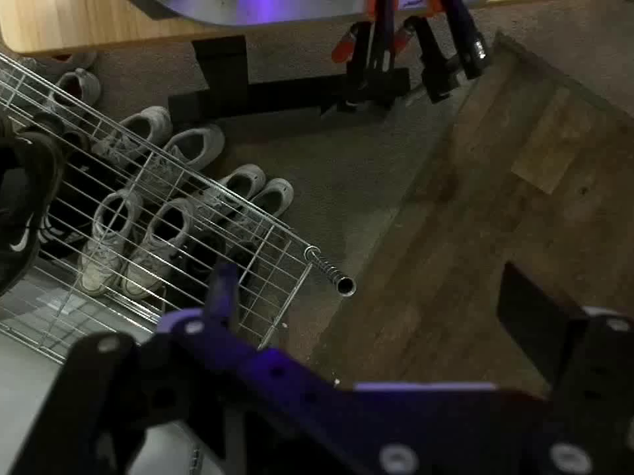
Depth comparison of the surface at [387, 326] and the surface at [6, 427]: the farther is the surface at [387, 326].
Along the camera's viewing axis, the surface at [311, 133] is 135cm out.
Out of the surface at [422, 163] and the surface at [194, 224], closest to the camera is the surface at [194, 224].
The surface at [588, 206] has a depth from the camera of 154cm.
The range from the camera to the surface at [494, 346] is 158cm.
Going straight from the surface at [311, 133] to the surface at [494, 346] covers 89cm.
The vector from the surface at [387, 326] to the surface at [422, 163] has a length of 50cm.
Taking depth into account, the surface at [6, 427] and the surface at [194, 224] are 52cm apart.
